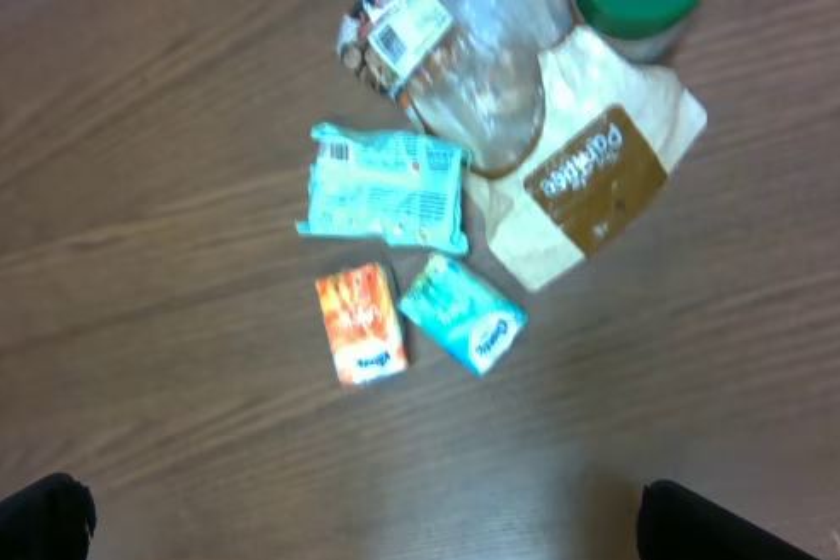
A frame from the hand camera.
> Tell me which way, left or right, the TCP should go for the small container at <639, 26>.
right
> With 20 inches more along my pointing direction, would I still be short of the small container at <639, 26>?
no
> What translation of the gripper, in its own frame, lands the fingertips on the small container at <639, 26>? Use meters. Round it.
Shift 0.13 meters to the right, 0.08 meters up and 0.24 meters forward.
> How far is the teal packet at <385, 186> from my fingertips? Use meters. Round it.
0.30 meters in a straight line.
